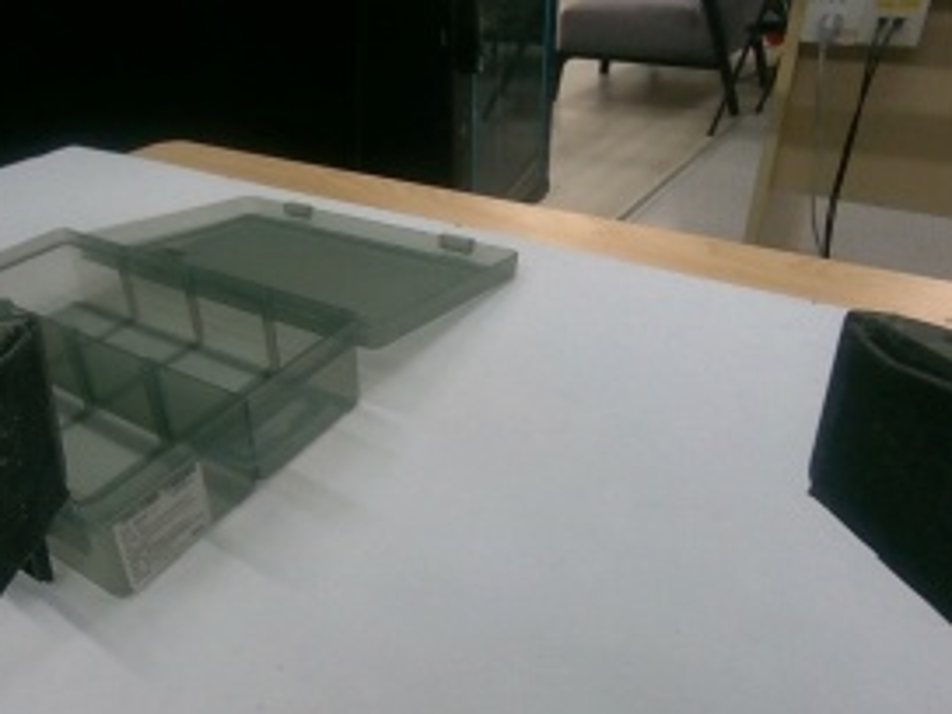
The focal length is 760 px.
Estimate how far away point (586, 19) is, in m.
2.483
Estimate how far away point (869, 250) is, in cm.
135.8
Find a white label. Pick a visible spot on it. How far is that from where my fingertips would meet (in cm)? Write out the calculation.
Where the fingertips would meet: at (440, 397), depth ≈ 11.2 cm
White label: at (162, 530), depth ≈ 23.9 cm
Forward = object depth - fingertip depth = 23.9 - 11.2 = 12.7 cm
Right of the fingertips ≈ -7.7 cm
Down from the fingertips ≈ 4.9 cm
Straight-line distance = √(forward² + right² + down²) = √(12.7² + (-7.7)² + 4.9²) = 15.6 cm
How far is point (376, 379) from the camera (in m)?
0.334
